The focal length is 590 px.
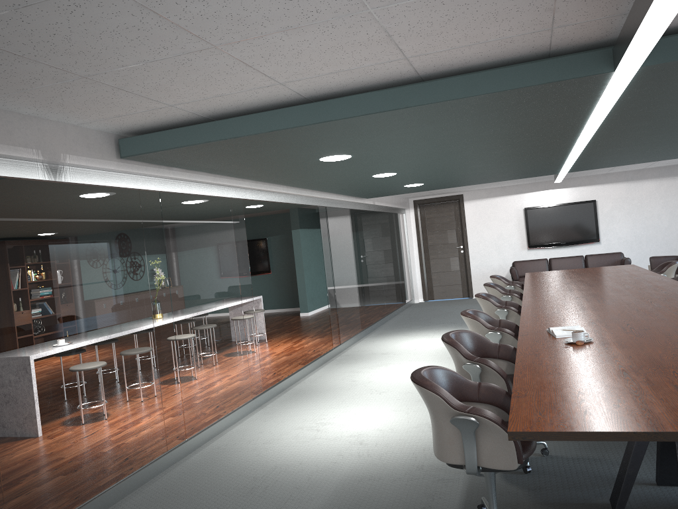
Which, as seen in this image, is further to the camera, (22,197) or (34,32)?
(22,197)

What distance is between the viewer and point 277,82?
114 inches

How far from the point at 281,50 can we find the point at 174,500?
2554 mm

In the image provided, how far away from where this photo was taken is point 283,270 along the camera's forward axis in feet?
43.7

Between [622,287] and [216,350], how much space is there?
3.70m

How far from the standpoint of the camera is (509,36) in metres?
2.57

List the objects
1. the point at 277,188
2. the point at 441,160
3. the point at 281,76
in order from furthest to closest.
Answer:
1. the point at 277,188
2. the point at 441,160
3. the point at 281,76

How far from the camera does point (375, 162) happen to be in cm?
500

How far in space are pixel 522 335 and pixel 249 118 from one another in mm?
2056

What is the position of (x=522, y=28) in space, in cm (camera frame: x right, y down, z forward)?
(78, -95, 248)

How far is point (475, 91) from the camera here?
2930 millimetres

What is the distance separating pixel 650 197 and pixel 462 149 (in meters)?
7.84

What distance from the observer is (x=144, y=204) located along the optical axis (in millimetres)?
3983

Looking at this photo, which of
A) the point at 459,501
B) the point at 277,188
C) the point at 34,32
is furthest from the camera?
the point at 277,188

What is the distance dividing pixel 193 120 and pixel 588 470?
9.83ft

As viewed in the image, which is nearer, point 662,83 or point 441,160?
point 662,83

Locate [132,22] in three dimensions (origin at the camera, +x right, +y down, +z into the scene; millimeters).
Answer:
(-704, -792, 2003)

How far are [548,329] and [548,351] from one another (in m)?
0.61

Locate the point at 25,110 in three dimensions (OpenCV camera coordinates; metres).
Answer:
(-1.56, -0.72, 2.92)

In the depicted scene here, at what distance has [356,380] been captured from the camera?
588 centimetres

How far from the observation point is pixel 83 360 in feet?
10.9

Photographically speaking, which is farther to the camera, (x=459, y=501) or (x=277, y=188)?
(x=277, y=188)

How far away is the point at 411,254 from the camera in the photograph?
1227 centimetres
